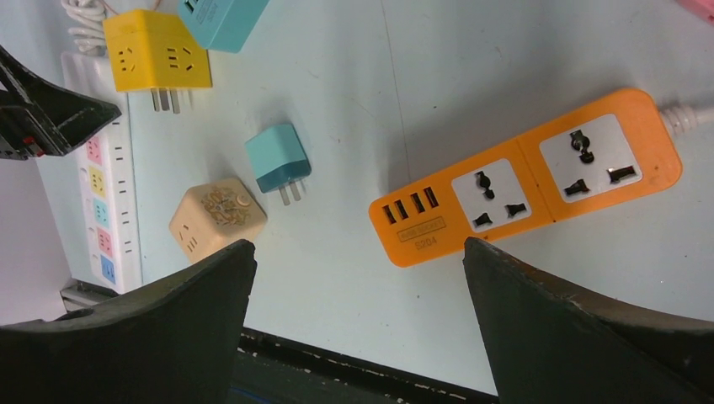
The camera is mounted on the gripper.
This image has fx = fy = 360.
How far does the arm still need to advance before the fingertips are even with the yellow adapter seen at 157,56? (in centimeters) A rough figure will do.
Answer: 19
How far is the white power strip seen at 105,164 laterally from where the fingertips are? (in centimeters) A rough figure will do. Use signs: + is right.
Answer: -30
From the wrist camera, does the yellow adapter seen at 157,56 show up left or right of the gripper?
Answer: left
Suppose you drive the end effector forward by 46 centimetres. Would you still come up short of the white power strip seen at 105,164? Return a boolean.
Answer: False
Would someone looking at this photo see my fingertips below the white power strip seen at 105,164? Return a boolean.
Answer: True
